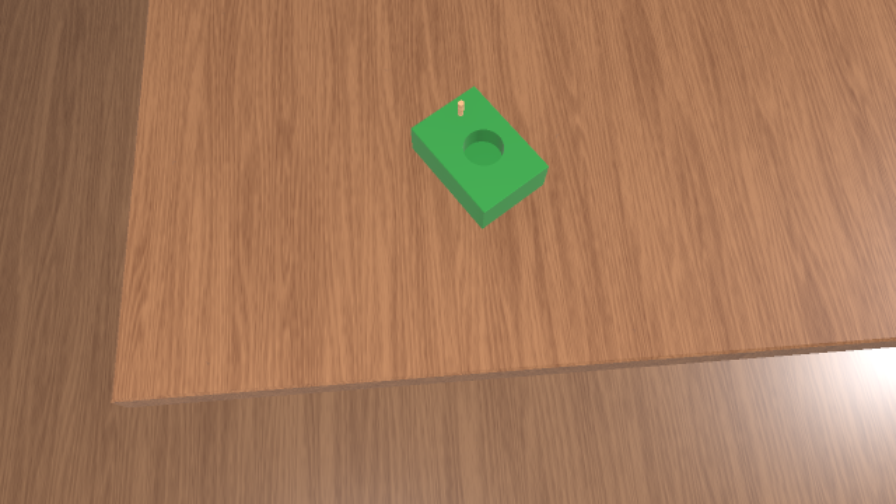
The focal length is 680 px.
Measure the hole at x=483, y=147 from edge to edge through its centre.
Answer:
approx. 3.0 cm
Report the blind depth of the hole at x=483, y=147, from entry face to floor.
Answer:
approx. 1.7 cm
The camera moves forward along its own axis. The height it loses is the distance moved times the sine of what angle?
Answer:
approx. 69°
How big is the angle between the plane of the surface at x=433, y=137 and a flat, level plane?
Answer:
approx. 1°
